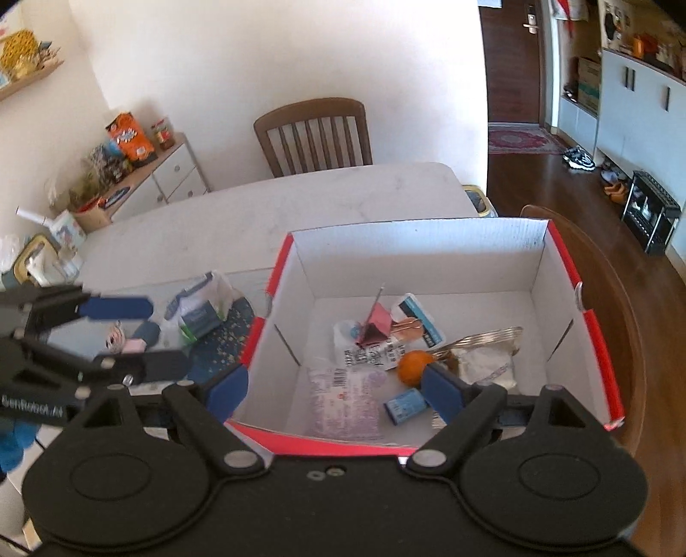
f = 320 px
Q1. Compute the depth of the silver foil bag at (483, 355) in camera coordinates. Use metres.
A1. About 0.261 m

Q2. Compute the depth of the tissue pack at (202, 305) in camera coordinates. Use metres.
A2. About 0.393 m

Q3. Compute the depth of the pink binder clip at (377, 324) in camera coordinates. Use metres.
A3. About 0.310 m

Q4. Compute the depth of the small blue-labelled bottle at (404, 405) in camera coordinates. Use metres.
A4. About 0.266 m

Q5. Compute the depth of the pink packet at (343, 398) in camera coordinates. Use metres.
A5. About 0.261 m

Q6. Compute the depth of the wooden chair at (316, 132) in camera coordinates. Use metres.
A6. About 1.159 m

